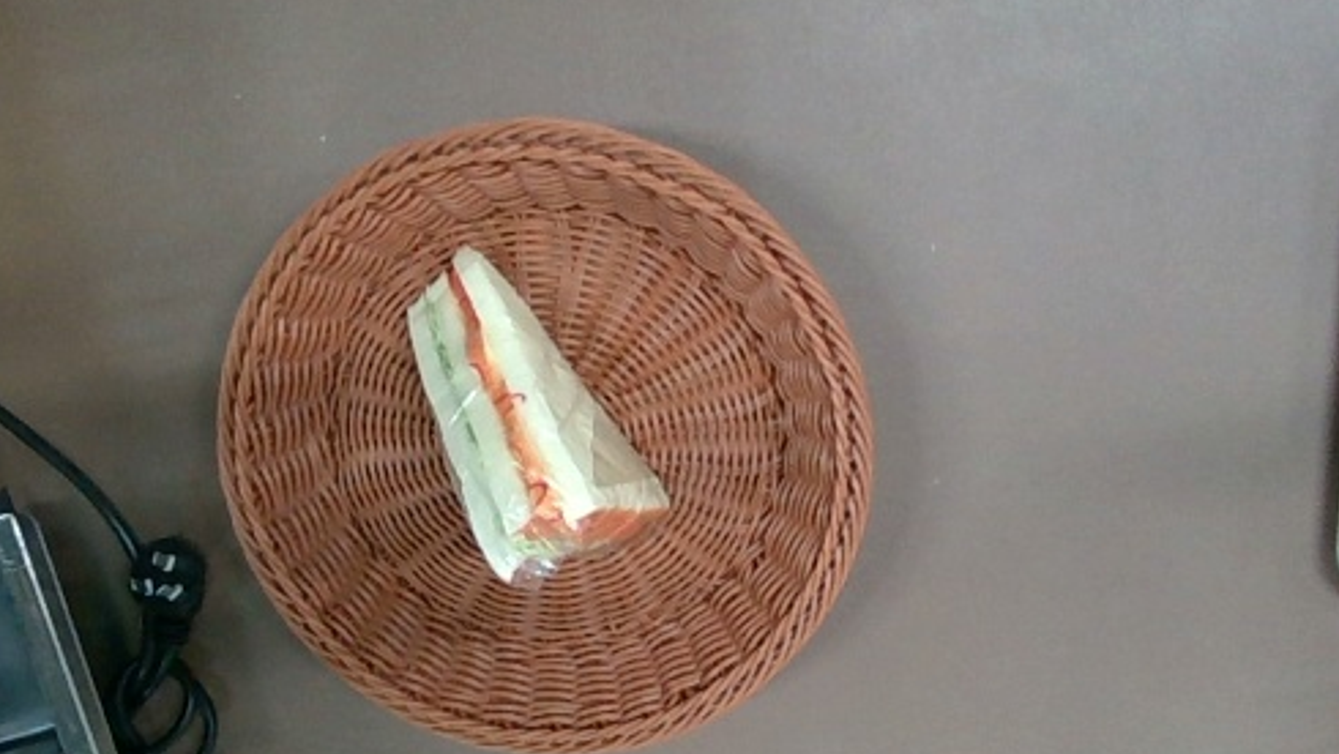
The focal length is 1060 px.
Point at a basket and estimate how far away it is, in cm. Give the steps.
Pixel: (342, 599)
Edges: (219, 437), (873, 437)
Size in the image = 873 - 219 = 654 px
Actual size ≈ 29.0 cm
Distance = focal length × actual size / size in the image = 1060 × 29.0 / 654 = 47.0 cm
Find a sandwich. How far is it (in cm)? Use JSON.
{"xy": [531, 422], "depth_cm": 42.8}
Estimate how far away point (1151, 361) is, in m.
0.507
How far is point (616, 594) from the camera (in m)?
0.532
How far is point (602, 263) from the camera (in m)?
0.492
